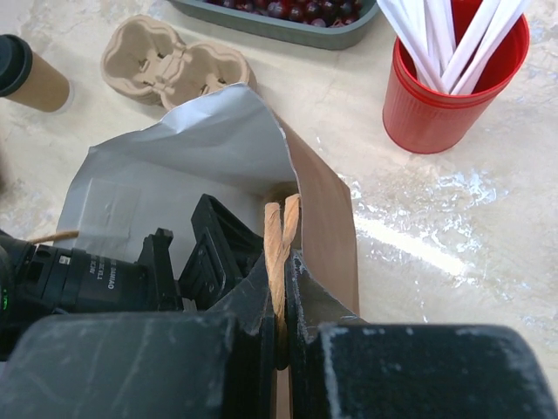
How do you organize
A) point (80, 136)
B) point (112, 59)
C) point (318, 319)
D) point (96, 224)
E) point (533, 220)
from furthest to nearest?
point (80, 136) → point (112, 59) → point (533, 220) → point (96, 224) → point (318, 319)

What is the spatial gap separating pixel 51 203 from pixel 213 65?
333 mm

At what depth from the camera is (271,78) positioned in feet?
1.583

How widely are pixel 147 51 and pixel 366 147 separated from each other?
0.340 metres

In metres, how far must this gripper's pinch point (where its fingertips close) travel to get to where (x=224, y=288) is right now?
0.030

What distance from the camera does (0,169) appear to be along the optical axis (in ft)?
1.828

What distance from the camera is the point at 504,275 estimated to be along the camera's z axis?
0.388 m

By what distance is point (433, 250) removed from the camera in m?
0.407

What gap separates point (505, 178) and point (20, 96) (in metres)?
0.650

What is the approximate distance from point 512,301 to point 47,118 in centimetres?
71.4

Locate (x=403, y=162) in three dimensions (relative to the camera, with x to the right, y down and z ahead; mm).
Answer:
(147, -65, 429)

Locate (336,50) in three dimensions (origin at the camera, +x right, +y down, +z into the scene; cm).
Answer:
(7.0, -22.6, 46.8)

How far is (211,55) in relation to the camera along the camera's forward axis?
1.396ft

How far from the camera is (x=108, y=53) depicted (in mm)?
459

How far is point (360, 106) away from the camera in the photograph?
0.451 meters

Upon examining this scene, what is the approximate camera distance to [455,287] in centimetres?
39.6

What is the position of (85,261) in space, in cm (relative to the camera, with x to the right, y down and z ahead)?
(-10.2, 2.3, 17.2)

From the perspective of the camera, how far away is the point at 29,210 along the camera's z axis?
534 mm

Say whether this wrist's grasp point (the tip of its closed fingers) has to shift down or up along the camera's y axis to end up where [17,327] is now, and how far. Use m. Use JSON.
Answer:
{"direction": "down", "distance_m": 0.031}

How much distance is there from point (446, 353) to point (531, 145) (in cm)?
47.2

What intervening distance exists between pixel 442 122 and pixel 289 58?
0.813 feet

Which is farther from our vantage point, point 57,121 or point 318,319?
point 57,121

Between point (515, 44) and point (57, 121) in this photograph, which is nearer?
point (515, 44)

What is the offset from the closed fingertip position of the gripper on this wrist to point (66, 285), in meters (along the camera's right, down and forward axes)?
(-0.102, 0.015, 0.011)

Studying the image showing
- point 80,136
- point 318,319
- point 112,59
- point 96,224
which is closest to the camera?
point 318,319

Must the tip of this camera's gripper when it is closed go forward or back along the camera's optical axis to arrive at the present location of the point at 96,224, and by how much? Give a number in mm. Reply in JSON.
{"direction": "forward", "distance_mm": 74}

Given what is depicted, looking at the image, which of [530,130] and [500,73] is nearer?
[500,73]
